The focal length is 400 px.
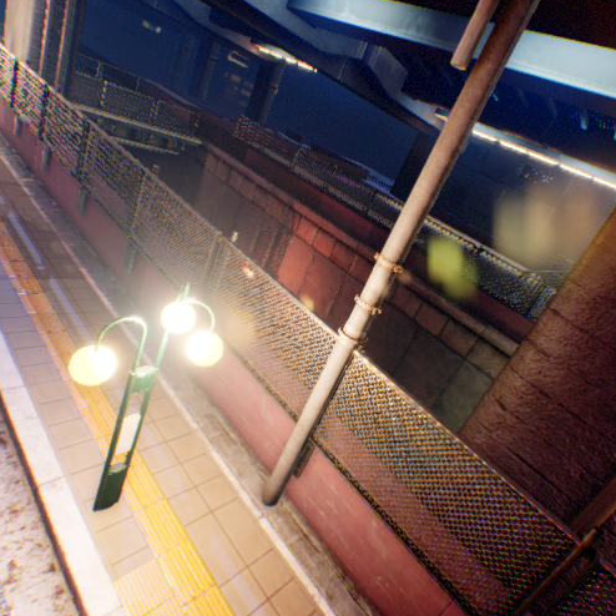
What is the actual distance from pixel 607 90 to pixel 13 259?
15.2m

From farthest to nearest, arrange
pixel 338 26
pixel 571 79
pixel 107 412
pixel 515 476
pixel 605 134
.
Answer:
pixel 605 134 > pixel 338 26 > pixel 571 79 > pixel 107 412 > pixel 515 476

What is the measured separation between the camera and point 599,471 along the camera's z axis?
390 centimetres

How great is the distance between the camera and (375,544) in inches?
158

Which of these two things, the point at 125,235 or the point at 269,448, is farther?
the point at 125,235

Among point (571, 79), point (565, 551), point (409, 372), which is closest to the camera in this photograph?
point (565, 551)

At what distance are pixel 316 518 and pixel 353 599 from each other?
0.83 meters

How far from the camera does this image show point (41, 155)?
32.3 feet

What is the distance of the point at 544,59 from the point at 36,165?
14818 mm

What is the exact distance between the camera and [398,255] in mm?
3320

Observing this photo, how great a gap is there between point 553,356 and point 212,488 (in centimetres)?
402

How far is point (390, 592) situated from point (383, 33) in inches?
721

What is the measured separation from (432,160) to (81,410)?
4.69 metres

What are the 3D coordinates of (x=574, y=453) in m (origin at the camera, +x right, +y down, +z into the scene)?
(2.81, 1.52, 4.04)

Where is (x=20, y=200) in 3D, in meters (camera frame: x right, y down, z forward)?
(-6.01, -2.29, 8.85)

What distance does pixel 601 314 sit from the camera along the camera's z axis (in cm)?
378

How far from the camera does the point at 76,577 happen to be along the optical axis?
11.5 feet

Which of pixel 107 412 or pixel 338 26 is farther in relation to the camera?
pixel 338 26

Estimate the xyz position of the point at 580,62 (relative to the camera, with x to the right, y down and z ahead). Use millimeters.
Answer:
(8260, -7416, 11215)

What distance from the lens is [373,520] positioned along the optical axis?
13.2 feet

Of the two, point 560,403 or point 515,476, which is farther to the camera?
point 515,476

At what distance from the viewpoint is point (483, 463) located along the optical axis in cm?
304

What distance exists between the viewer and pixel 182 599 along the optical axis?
143 inches
